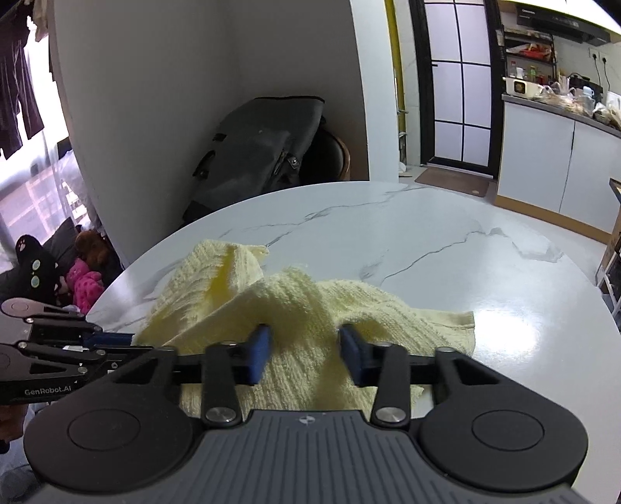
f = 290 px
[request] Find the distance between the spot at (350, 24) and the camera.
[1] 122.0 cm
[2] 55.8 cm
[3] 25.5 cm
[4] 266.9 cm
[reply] 2
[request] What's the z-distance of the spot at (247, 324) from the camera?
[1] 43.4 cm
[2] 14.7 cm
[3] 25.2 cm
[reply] 2
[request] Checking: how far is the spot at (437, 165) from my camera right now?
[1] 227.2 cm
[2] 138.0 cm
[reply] 1
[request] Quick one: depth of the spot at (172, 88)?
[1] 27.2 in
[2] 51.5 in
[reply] 1
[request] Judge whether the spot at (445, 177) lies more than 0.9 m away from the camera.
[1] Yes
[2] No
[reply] 1
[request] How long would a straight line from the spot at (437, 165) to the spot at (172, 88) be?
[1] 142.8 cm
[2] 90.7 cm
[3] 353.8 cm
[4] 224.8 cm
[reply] 4
